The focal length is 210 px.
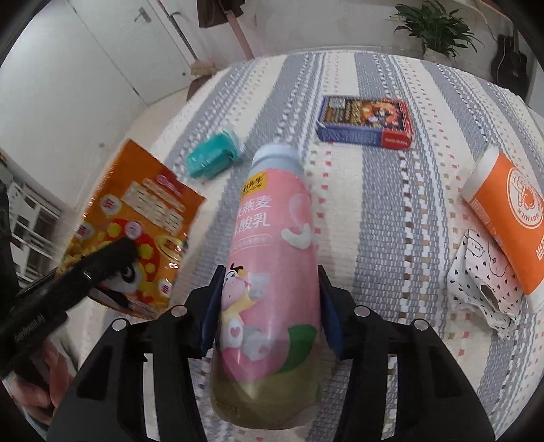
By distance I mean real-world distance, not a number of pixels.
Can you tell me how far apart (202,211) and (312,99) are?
18.3 centimetres

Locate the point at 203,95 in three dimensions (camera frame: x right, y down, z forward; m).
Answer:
(-0.126, -0.232, 0.321)

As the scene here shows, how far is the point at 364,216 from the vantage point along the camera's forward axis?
143 millimetres

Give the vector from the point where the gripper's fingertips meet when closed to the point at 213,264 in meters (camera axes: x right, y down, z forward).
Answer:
(-0.048, -0.002, 0.034)

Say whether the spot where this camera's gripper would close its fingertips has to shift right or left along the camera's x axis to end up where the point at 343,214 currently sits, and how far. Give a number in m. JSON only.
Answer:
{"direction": "right", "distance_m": 0.052}

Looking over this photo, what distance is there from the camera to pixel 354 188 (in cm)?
15.5

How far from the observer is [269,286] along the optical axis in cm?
8.1

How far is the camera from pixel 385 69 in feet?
0.712

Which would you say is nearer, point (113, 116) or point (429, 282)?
point (429, 282)

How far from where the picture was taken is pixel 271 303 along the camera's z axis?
0.077m

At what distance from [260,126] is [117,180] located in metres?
0.171

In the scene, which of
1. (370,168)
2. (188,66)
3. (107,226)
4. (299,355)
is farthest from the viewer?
(188,66)

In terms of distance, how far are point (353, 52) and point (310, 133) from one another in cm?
24.1

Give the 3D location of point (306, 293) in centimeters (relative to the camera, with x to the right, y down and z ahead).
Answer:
(1.5, 3.0, 8.4)

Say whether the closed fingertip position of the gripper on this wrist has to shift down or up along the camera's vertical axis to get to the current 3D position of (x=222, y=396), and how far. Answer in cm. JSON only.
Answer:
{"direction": "down", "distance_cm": 3.3}

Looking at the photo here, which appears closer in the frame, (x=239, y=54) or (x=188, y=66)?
(x=239, y=54)

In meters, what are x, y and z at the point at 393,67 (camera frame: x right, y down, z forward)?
(0.186, -0.235, 0.214)

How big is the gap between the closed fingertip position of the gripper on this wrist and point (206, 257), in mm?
68

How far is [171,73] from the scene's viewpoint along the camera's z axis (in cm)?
143.3

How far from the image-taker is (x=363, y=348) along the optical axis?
56 mm

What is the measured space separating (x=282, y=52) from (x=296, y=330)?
1.661 meters

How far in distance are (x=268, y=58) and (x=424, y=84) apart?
0.277 m

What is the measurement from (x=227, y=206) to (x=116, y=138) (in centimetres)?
225.2

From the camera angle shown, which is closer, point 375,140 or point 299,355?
point 299,355

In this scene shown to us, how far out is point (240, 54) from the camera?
47.98 inches

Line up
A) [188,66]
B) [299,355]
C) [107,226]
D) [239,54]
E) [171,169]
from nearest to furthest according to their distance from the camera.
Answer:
[299,355] < [107,226] < [171,169] < [239,54] < [188,66]

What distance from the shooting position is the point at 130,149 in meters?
0.104
